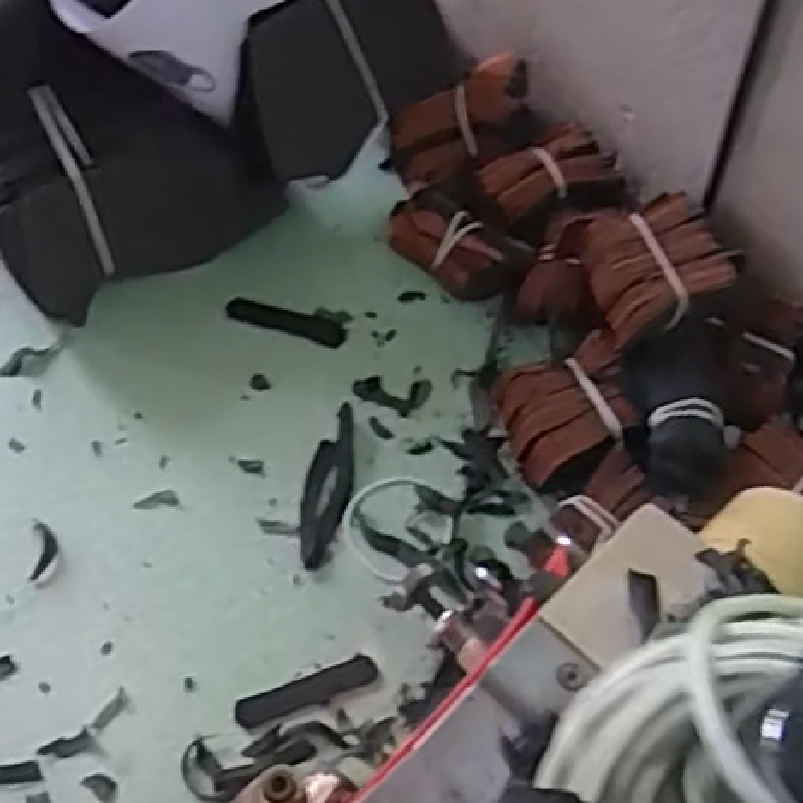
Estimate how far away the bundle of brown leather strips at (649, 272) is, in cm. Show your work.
Edge pixels: (590, 297), (714, 232)
Real size ≈ 7.0 cm
Apparent size = √((714 - 590)² + (297 - 232)²) = 140 px
Focal length ≈ 1040 px
Distance = focal length × real size / apparent size = 1040 × 7.0 / 140 = 52.0 cm
